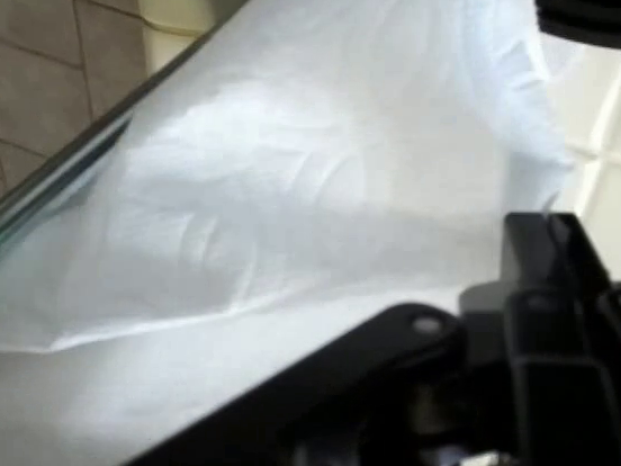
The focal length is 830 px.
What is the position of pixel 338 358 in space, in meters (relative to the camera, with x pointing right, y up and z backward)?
(0.004, -0.017, -0.114)

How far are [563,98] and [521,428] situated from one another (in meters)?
0.231

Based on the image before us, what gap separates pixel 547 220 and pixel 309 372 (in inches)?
2.76

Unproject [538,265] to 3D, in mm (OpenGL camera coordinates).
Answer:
(40, -6, -141)

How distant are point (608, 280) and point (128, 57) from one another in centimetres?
169.7

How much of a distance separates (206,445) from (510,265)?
7.3cm

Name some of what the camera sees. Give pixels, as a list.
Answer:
- paper towel [327, 145]

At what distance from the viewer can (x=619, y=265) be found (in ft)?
1.115

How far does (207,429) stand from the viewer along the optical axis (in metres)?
0.101

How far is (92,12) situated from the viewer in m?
1.703

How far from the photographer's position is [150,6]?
353 millimetres

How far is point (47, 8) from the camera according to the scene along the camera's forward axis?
1749 mm

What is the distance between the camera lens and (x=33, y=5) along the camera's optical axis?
176.4cm

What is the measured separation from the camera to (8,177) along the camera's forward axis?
2202 millimetres

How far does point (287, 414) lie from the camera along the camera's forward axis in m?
0.102
